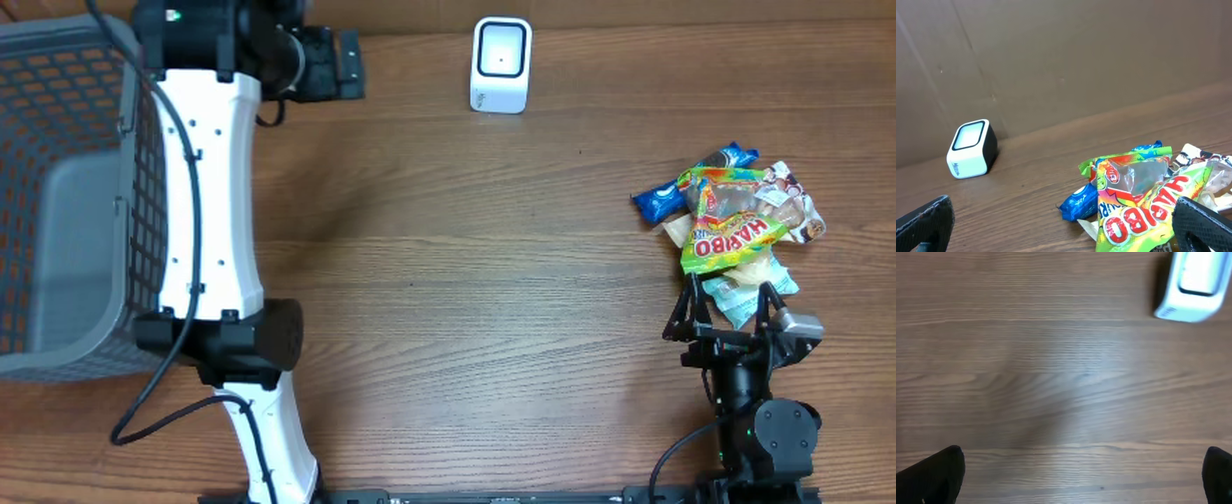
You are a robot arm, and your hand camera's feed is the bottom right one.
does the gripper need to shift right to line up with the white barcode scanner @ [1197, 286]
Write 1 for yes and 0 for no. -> 1
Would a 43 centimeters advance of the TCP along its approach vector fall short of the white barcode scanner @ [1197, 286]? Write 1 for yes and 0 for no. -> 0
